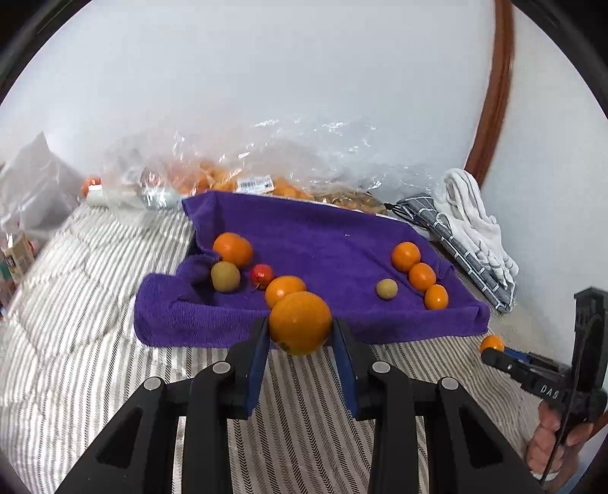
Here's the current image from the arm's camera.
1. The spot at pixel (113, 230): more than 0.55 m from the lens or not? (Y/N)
N
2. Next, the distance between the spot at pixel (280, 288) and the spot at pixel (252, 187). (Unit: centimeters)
approximately 23.1 cm
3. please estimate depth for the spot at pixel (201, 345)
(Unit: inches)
approximately 6.2 in
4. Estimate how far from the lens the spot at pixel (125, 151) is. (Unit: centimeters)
approximately 25.4 cm
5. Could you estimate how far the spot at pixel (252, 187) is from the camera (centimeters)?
approximately 35.8 cm
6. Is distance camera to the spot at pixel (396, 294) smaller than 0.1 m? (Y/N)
N
